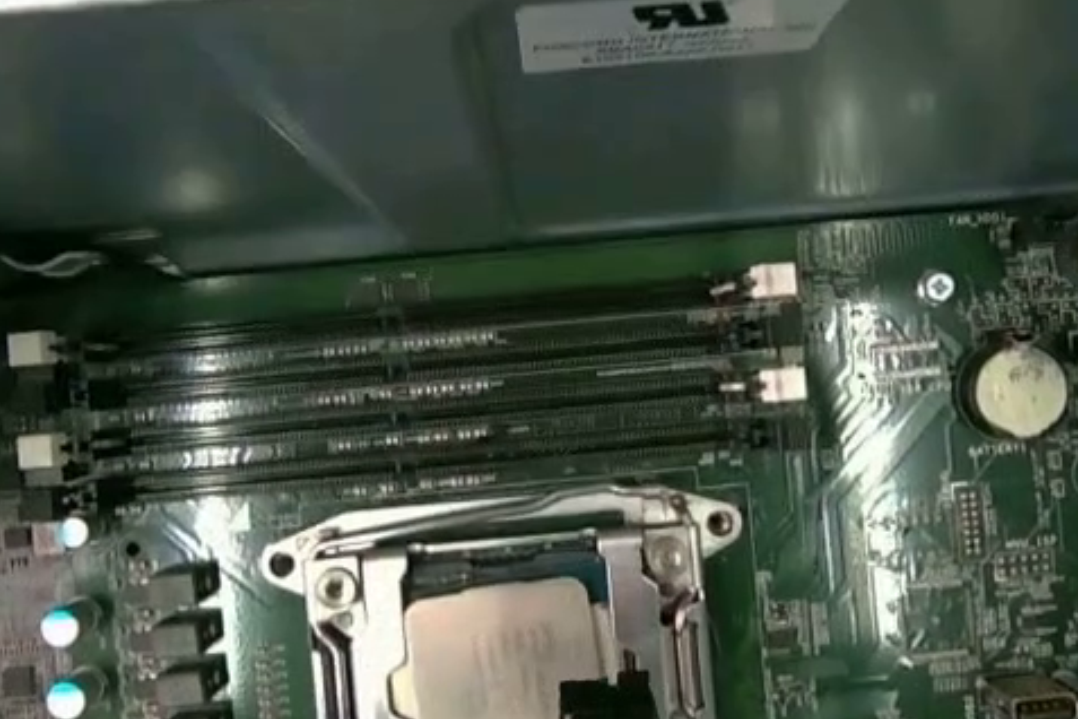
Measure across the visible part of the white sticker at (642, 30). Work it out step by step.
True size: about 3.0 cm
Edges: (518, 41), (838, 14)
Apparent size = sqrt((838 - 518)^2 + (41 - 14)^2) = 321 px
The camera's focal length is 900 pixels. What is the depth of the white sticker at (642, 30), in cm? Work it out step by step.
Distance = focal length * true size / apparent size = 900 * 3.0 / 321 = 8.4 cm
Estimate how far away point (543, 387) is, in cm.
19.1
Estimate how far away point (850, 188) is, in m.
0.165
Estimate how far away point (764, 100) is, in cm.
10.8
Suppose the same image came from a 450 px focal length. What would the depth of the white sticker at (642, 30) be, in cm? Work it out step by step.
Distance = focal length * true size / apparent size = 450 * 3.0 / 321 = 4.2 cm
